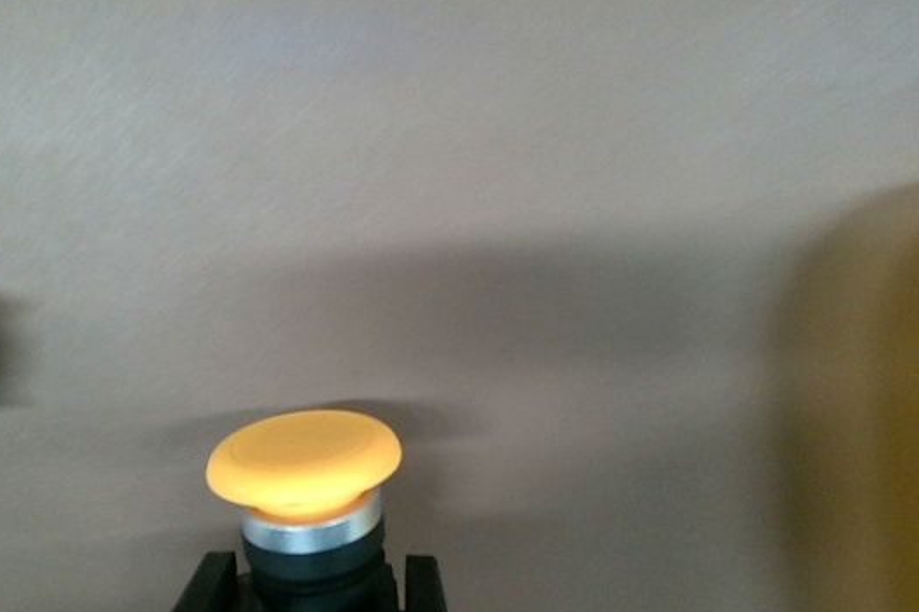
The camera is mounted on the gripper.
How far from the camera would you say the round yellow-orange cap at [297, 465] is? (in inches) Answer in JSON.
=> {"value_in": 5.1}
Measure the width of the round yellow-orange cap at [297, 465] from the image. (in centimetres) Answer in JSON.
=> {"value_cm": 3.8}
